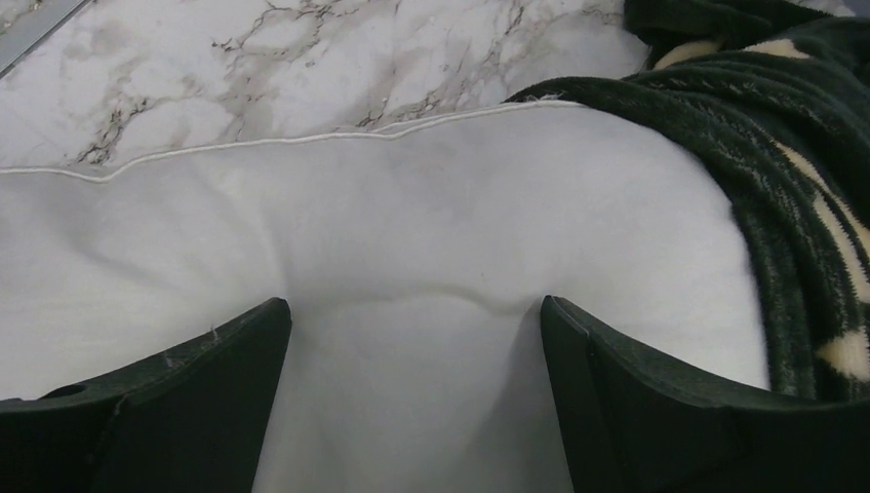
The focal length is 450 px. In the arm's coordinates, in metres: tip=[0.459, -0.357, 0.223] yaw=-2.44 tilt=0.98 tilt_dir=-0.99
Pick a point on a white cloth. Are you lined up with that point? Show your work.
White cloth: pixel (416, 318)
Spot straight below the gripper: (416, 307)
Offset right in the image ≈ 0.000 m
Offset up in the image ≈ -0.004 m
Image right, in the arm's axes = (cos(yaw), sin(yaw)) = (cos(-2.44), sin(-2.44)) = (-0.764, -0.645)
Image up, in the arm's axes = (-sin(yaw), cos(yaw)) = (0.645, -0.764)
Move = offset right × image right + offset up × image up = 0.000 × (-0.764, -0.645) + (-0.004) × (0.645, -0.764) = (-0.003, 0.003) m
Target = tip + move = (0.459, -0.357) + (-0.003, 0.003) = (0.456, -0.354) m
Length of the move = √((-0.003)² + 0.003²) = 0.004 m
Lined up (within 0.02 m)? 0.004 < 0.02, so yes
